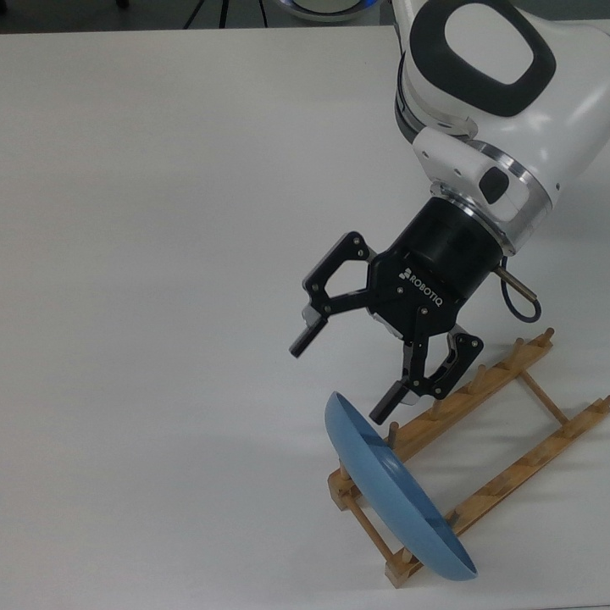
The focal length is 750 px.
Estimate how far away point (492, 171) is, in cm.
53.2
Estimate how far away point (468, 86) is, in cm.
57.1
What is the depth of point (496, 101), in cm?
57.0
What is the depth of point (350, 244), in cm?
56.9
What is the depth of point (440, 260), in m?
0.561
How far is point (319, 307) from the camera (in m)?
0.571
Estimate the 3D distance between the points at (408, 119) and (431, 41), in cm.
11.7
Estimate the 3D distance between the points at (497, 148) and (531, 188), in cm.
4.0
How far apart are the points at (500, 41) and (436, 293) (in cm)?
19.5
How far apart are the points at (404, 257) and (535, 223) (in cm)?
10.6
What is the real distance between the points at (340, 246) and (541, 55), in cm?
21.0
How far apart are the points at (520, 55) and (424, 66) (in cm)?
7.3
